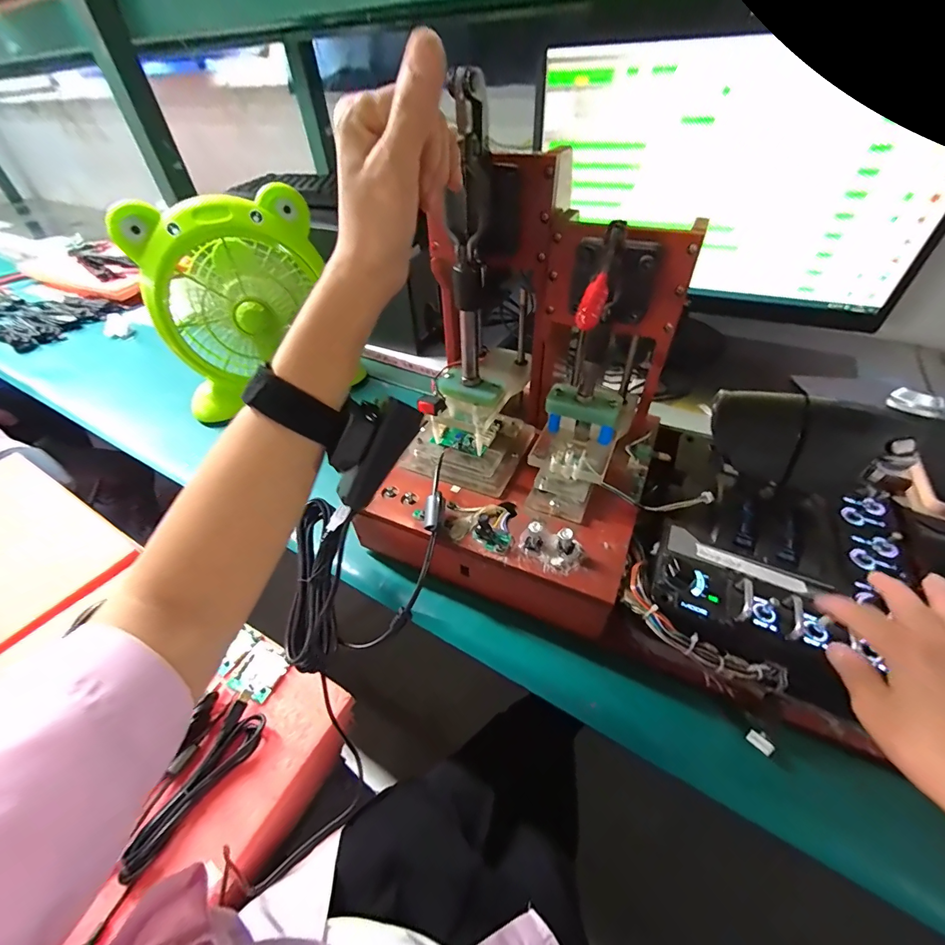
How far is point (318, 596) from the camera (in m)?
0.34
